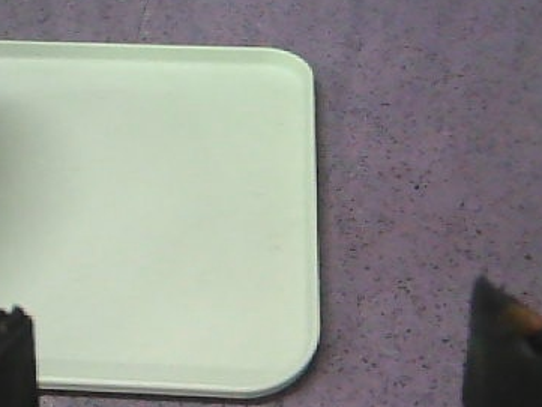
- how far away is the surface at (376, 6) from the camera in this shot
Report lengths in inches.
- 22.5 in.
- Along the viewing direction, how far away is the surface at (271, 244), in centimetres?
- 39.0 cm.
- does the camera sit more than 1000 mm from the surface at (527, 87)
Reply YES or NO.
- NO.
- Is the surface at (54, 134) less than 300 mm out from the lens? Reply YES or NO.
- NO.
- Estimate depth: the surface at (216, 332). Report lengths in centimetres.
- 35.0 cm.
